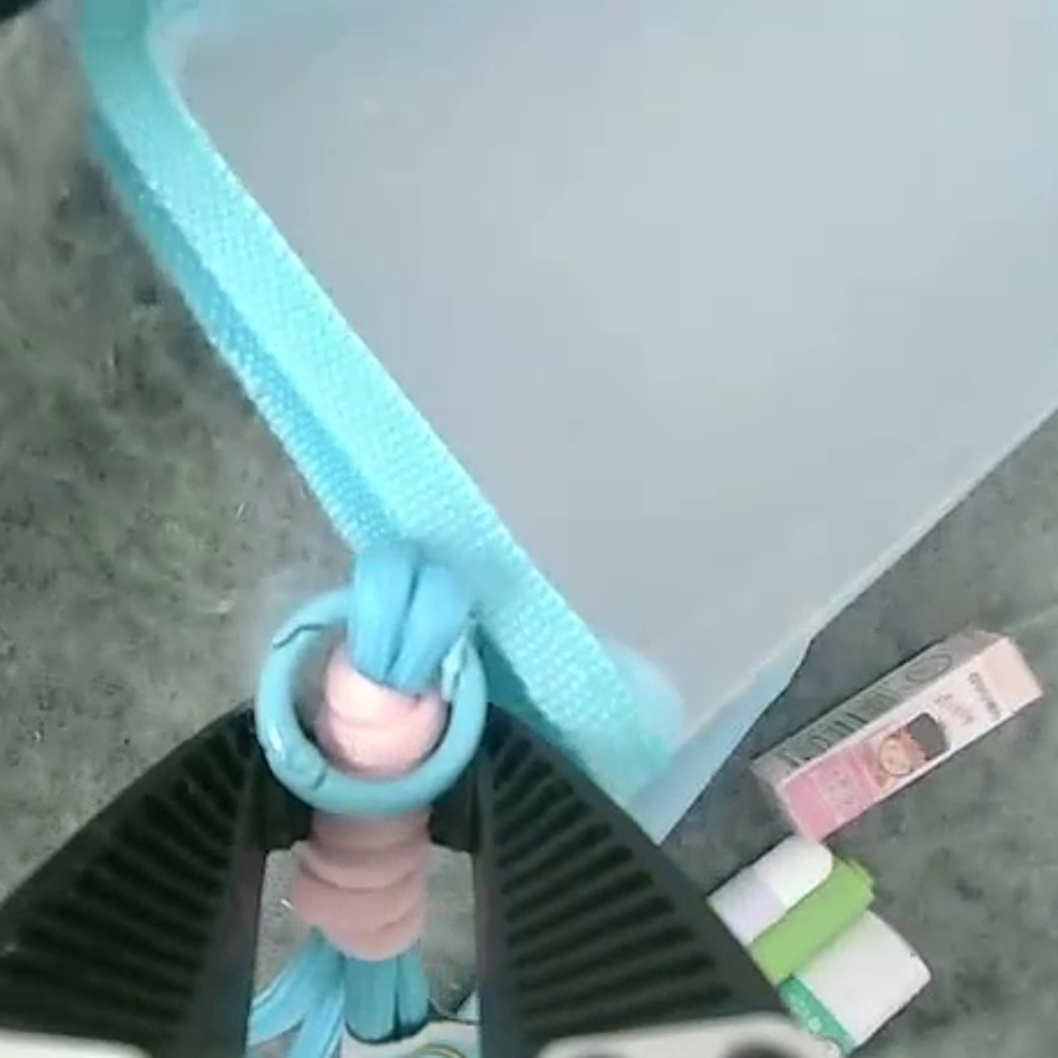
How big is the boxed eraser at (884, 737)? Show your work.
Physical span ≈ 6.0 cm
Opposite edges: (780, 805), (1019, 652)
Span in the image = √((1019 - 780)² + (805 - 652)²) = 284 px
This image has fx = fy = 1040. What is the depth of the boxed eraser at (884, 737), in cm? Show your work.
Depth = focal length × physical span / span in the image = 1040 × 6.0 / 284 = 22.0 cm
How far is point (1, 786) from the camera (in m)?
0.21
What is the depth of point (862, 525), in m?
0.22
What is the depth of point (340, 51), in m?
0.21
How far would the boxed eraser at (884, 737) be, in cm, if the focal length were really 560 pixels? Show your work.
Depth = focal length × physical span / span in the image = 560 × 6.0 / 284 = 11.8 cm
